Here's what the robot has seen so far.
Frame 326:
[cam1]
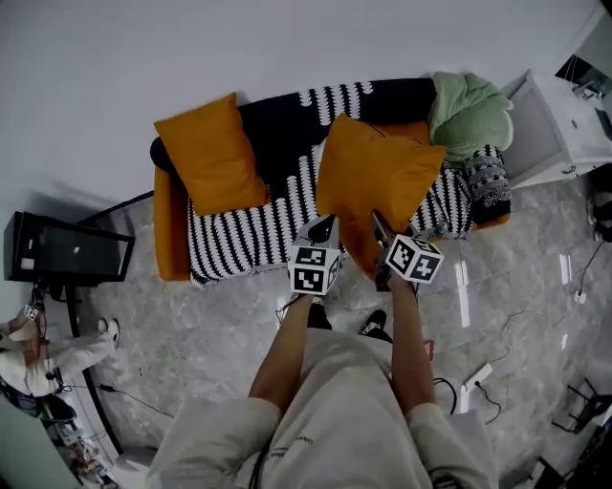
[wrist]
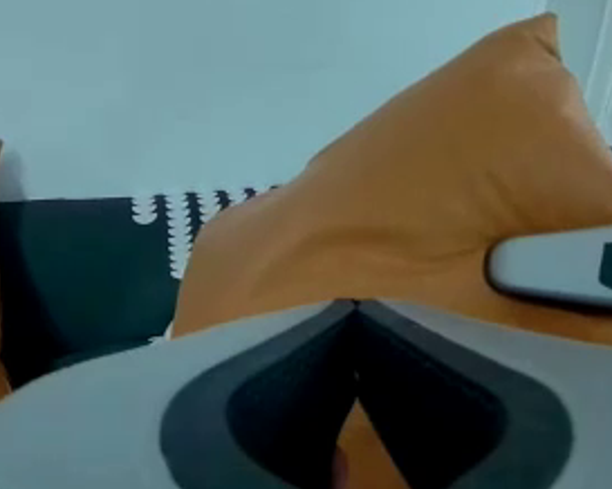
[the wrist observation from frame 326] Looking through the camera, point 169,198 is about 68 centimeters away.
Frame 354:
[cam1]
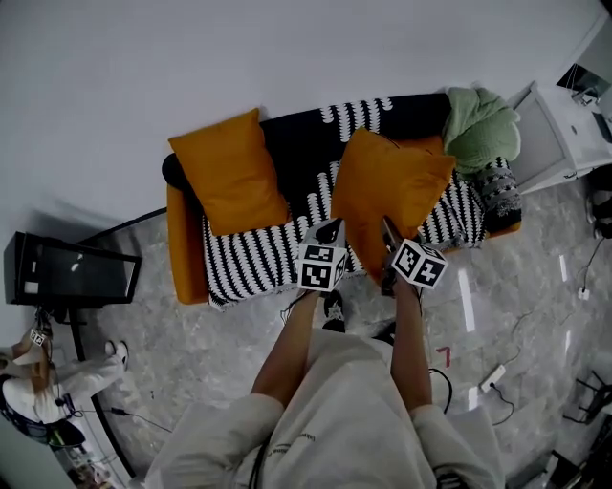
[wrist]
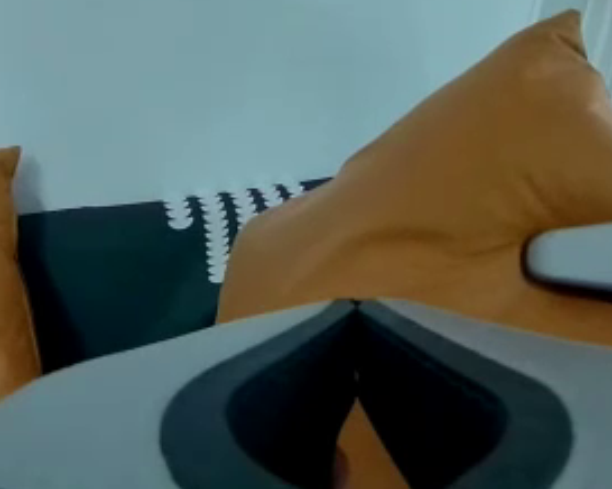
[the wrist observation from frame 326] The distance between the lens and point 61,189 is 59 centimeters.
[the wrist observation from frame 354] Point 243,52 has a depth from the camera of 54 centimeters.
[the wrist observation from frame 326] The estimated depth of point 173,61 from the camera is 55 centimeters.
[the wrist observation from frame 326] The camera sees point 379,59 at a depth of 75 centimeters.
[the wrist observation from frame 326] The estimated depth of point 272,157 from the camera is 77 centimeters.
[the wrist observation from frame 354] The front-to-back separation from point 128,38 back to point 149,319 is 21 centimeters.
